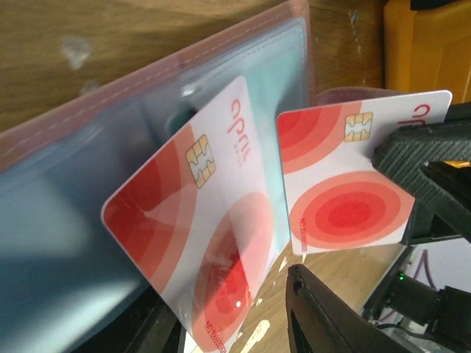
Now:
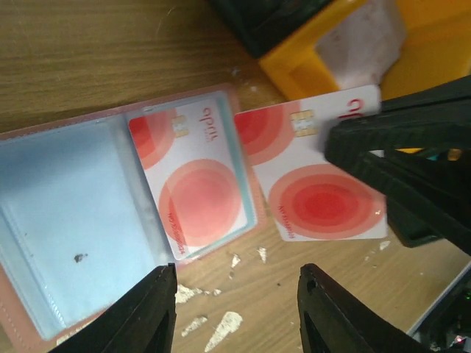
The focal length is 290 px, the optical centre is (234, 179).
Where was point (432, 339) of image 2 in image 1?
[372, 313]
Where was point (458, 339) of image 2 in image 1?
[388, 312]
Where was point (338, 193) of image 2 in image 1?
moved
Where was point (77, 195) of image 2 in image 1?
hidden
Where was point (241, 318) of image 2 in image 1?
[268, 325]
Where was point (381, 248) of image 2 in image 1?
hidden
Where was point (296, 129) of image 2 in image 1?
moved
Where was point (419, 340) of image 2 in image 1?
[363, 315]
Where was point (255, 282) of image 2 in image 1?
hidden
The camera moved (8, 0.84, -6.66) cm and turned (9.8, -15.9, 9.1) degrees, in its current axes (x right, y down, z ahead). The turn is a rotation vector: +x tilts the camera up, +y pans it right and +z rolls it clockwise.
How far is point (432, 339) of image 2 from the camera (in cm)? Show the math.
Match in image 1: (372, 313)
Lens distortion: small
Without the rotation = (372, 313) rotated by (-9.8, 15.9, -9.1) degrees = (548, 380)
Parallax in x = 548 − 432 = 116 px
Pixels from centre = 548 − 234 = 314 px
Depth = (focal length × move right − pixels from centre × move ahead) ÷ parallax = (290 × 8 − 314 × (-6.66)) ÷ 116 = (2320 − (-2091.24)) ÷ 116 = 4411.24 ÷ 116 = 38.0 cm
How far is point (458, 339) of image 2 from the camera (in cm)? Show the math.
Match in image 1: (388, 312)
Lens distortion: small
Without the rotation = (388, 312) rotated by (-9.8, 15.9, -9.1) degrees = (574, 378)
Parallax in x = 574 − 458 = 116 px
Pixels from centre = 574 − 234 = 340 px
Depth = (focal length × move right − pixels from centre × move ahead) ÷ parallax = (290 × 8 − 340 × (-6.66)) ÷ 116 = (2320 − (-2264.4)) ÷ 116 = 4584.4 ÷ 116 = 39.5 cm
